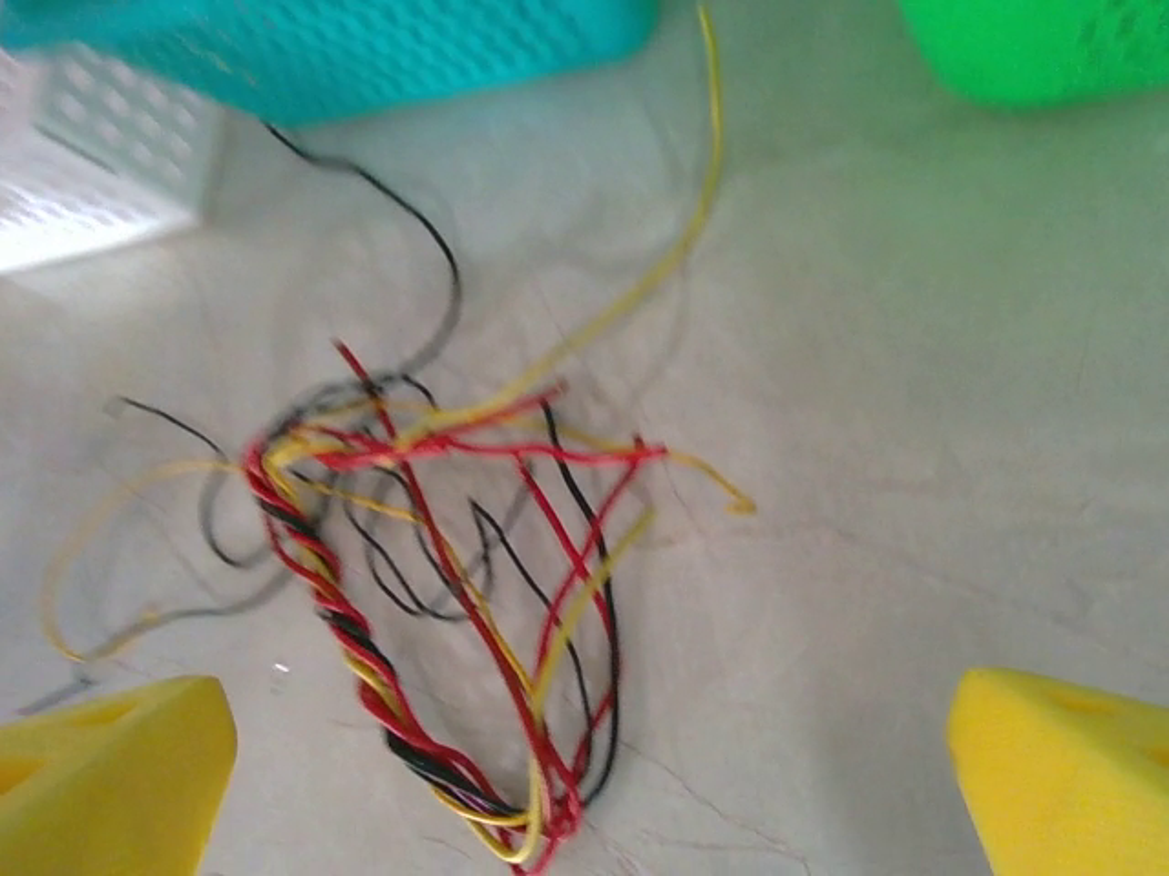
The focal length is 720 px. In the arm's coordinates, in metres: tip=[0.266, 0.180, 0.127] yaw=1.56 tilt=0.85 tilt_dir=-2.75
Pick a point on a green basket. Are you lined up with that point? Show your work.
Green basket: at (1009, 53)
Where the gripper would land, going straight down: (760, 685)
Offset right in the image ≈ 0.079 m
Offset up in the image ≈ 0.144 m
Image right, in the arm's axes = (cos(yaw), sin(yaw)) = (cos(1.56), sin(1.56)) = (0.011, 1.000)
Image up, in the arm's axes = (-sin(yaw), cos(yaw)) = (-1.000, 0.011)
Move = offset right × image right + offset up × image up = 0.079 × (0.011, 1.000) + 0.144 × (-1.000, 0.011) = (-0.143, 0.081) m
Goal = tip + move = (0.266, 0.180) + (-0.143, 0.081) = (0.123, 0.261) m
Length of the move = √((-0.143)² + 0.081²) = 0.164 m
Lined up (within 0.02 m)? 0.164 ≥ 0.02, so no
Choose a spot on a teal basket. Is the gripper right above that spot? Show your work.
Teal basket: at (294, 62)
Where the gripper would land, going straight down: (760, 685)
Offset right in the image ≈ -0.142 m
Offset up in the image ≈ 0.221 m
Image right, in the arm's axes = (cos(yaw), sin(yaw)) = (cos(1.56), sin(1.56)) = (0.011, 1.000)
Image up, in the arm's axes = (-sin(yaw), cos(yaw)) = (-1.000, 0.011)
Move = offset right × image right + offset up × image up = -0.142 × (0.011, 1.000) + 0.221 × (-1.000, 0.011) = (-0.223, -0.140) m
Goal = tip + move = (0.266, 0.180) + (-0.223, -0.140) = (0.043, 0.040) m
Length of the move = √((-0.223)² + (-0.140)²) = 0.263 m
Lined up (within 0.02 m)? 0.263 ≥ 0.02, so no
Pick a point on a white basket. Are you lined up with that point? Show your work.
White basket: at (106, 146)
Where the gripper would land, going straight down: (760, 685)
Offset right in the image ≈ -0.248 m
Offset up in the image ≈ 0.220 m
Image right, in the arm's axes = (cos(yaw), sin(yaw)) = (cos(1.56), sin(1.56)) = (0.011, 1.000)
Image up, in the arm's axes = (-sin(yaw), cos(yaw)) = (-1.000, 0.011)
Move = offset right × image right + offset up × image up = -0.248 × (0.011, 1.000) + 0.220 × (-1.000, 0.011) = (-0.223, -0.246) m
Goal = tip + move = (0.266, 0.180) + (-0.223, -0.246) = (0.043, -0.066) m
Length of the move = √((-0.223)² + (-0.246)²) = 0.332 m
Lined up (within 0.02 m)? 0.332 ≥ 0.02, so no
